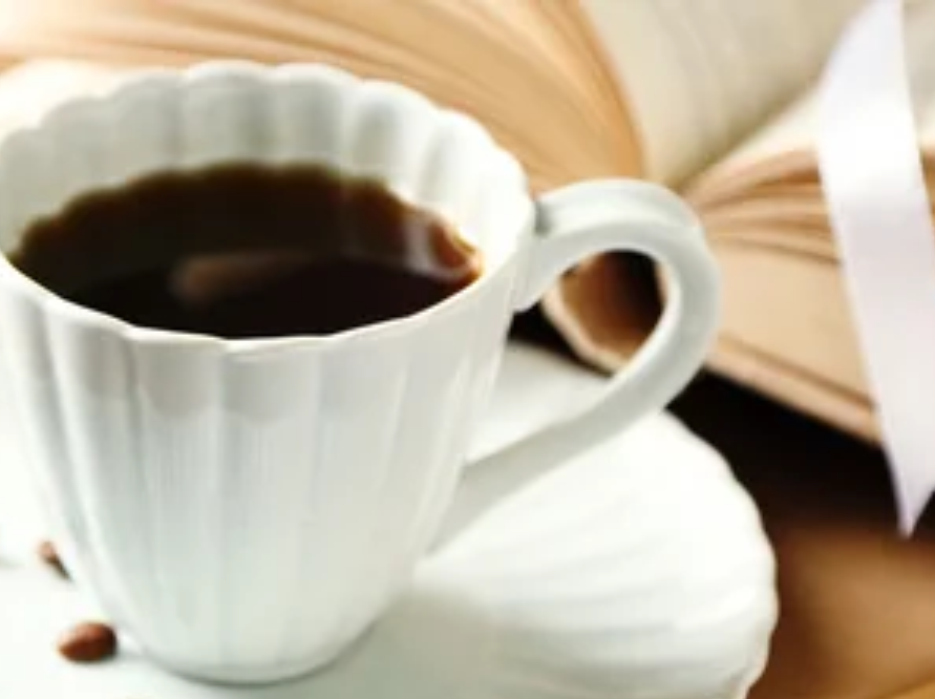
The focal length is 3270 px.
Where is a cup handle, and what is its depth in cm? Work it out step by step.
Pixel: (646, 369)
Edges: (442, 543), (668, 190)
Size in pixels = sqrt((668 - 442)^2 + (543 - 190)^2) = 419 px
Actual size: about 5.8 cm
Depth = focal length * actual size / size in pixels = 3270 * 5.8 / 419 = 45.3 cm
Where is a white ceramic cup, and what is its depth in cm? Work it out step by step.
Pixel: (291, 423)
Edges: (26, 454), (700, 234)
Size in pixels = sqrt((700 - 26)^2 + (454 - 234)^2) = 709 px
Actual size: about 9.6 cm
Depth = focal length * actual size / size in pixels = 3270 * 9.6 / 709 = 44.3 cm
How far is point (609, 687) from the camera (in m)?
0.456
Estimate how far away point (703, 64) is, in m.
0.490
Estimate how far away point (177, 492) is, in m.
0.435
